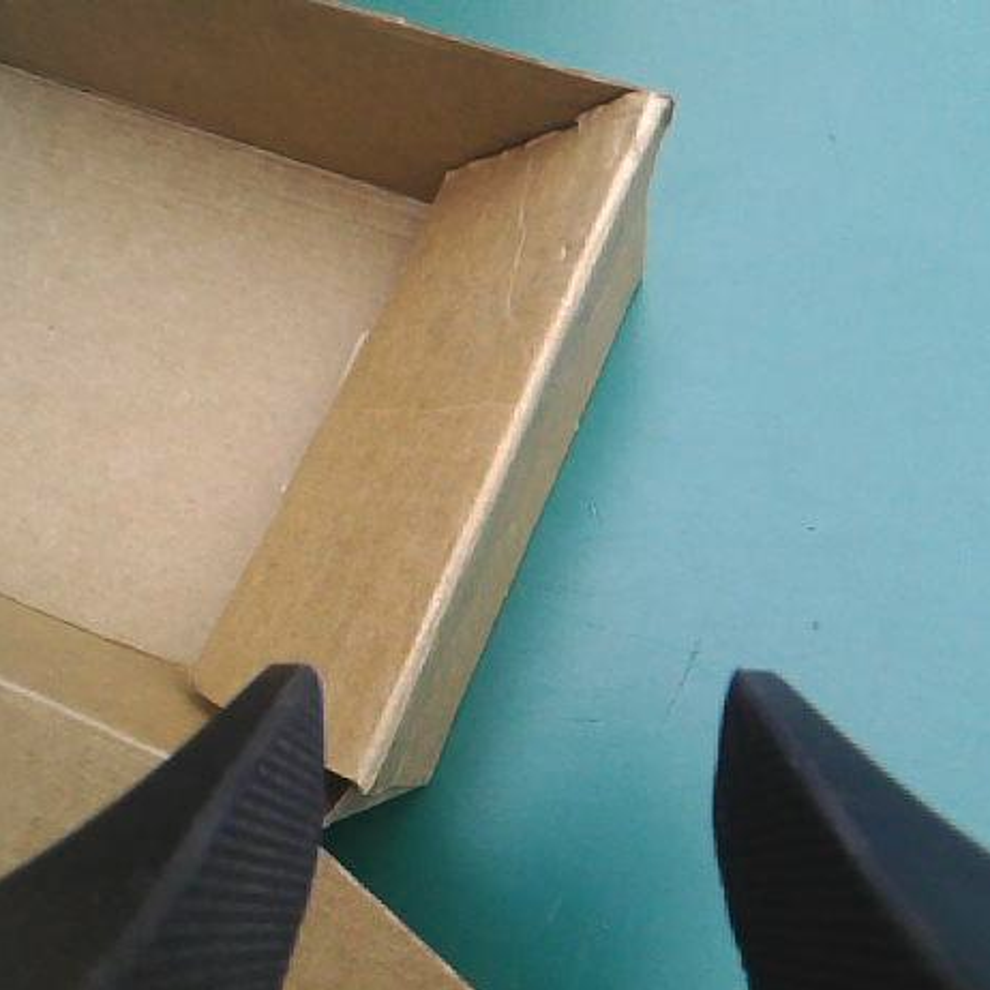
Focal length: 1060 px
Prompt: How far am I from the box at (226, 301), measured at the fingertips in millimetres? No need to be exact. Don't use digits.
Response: two hundred seventy-four millimetres

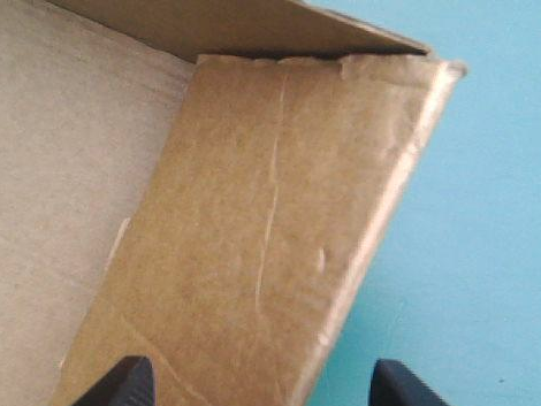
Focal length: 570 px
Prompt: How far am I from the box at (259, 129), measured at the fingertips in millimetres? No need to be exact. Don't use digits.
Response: seventy millimetres

